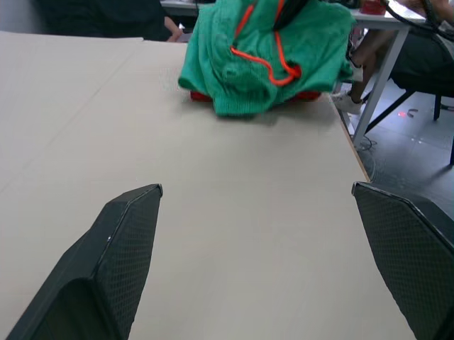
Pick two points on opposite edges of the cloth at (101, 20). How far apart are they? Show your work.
Physical span ≈ 40.1 cm
Endpoints: (44, 20), (163, 20)
Span in pixels = 163 - 44 = 119 px
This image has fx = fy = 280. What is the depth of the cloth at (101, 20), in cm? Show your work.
Depth = focal length · physical span / span in pixels = 280 · 40.1 / 119 = 94.4 cm
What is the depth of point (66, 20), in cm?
94.5
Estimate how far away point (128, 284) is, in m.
0.068
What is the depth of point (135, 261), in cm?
7.2
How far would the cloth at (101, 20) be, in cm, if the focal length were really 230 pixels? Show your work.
Depth = focal length · physical span / span in pixels = 230 · 40.1 / 119 = 77.5 cm
